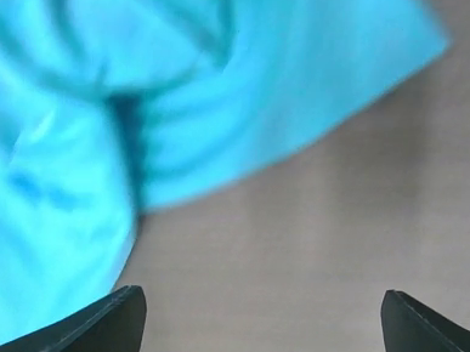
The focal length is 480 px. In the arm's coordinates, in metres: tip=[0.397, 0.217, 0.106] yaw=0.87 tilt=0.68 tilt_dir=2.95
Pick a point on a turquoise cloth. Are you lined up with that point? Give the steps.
Turquoise cloth: at (130, 83)
Going straight down, the gripper lands at: (327, 234)
Offset right in the image ≈ -0.084 m
Offset up in the image ≈ 0.067 m
Image right, in the arm's axes = (cos(yaw), sin(yaw)) = (cos(0.87), sin(0.87)) = (0.645, 0.764)
Image up, in the arm's axes = (-sin(yaw), cos(yaw)) = (-0.764, 0.645)
Move = offset right · image right + offset up · image up = -0.084 · (0.645, 0.764) + 0.067 · (-0.764, 0.645) = (-0.105, -0.021) m
Goal = tip + move = (0.397, 0.217) + (-0.105, -0.021) = (0.292, 0.196) m
Distance to move = √((-0.105)² + (-0.021)²) = 0.107 m
Lined up (within 0.02 m)? 0.107 ≥ 0.02, so no
